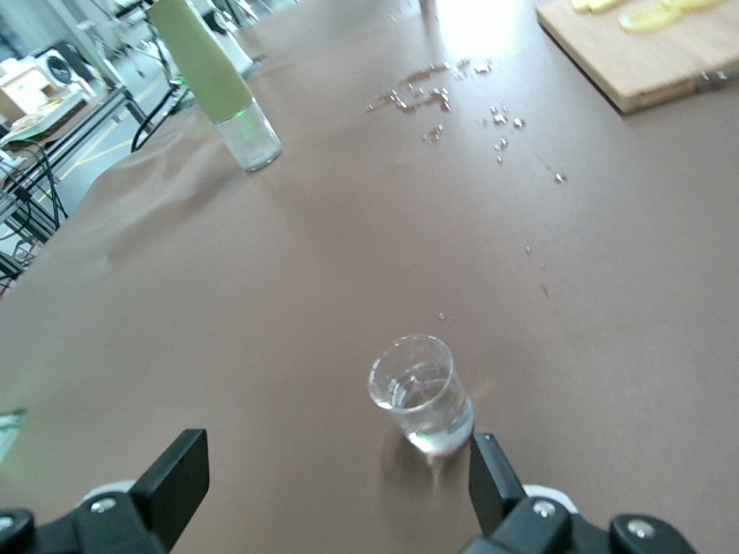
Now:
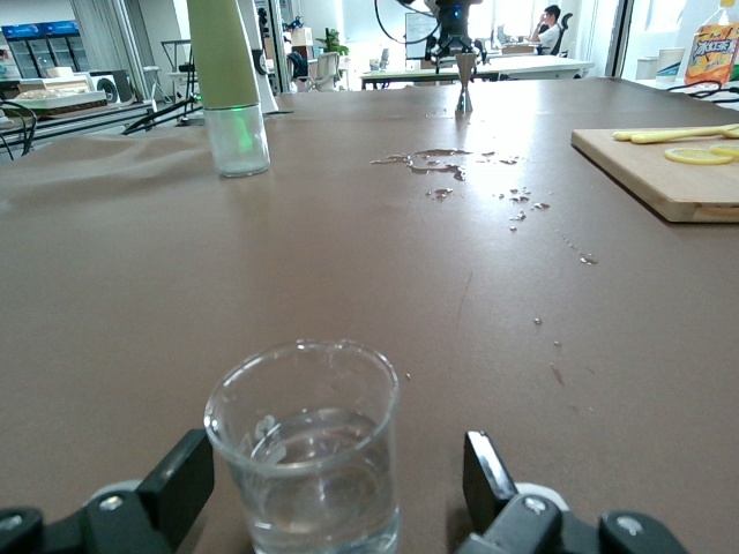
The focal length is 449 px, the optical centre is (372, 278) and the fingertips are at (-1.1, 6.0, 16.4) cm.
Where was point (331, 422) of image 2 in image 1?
[421, 368]
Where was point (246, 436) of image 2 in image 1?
[387, 393]
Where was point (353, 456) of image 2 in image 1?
[443, 392]
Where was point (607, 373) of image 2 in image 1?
[577, 279]
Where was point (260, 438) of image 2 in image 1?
[392, 390]
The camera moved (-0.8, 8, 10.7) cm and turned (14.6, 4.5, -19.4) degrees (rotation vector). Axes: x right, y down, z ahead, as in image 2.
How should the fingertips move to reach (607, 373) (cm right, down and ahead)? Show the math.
In image 1: (577, 279)
Lens distortion: small
Corrected for the turn = (577, 279) rotated by (-14.6, -4.5, 19.4) degrees = (514, 457)
Shift in x = 514 - 607 = -93 px
Pixels from centre = 514 - 372 = 142 px
Depth = (focal length * move right - pixels from centre * move ahead) / shift = (449 * (-0.8) - 142 * 10.7) / (-93) = (-359.2 - 1519.4) / (-93) = -1878.6 / (-93) = 20.2 cm
Right of the camera = (x - centre x) * depth / focal length = (607 - 372) * 20.2 / 449 = 10.6 cm
Down from the camera = (y - centre y) * depth / focal length = (373 - 278) * 20.2 / 449 = 4.3 cm
From the fingertips = (right, down, depth) - fingertips = (10.6, 4.3, 20.2) - (-1.1, 6.0, 16.4) = (11.7, -1.7, 3.8) cm
Would the fingertips close on that exact spot? no
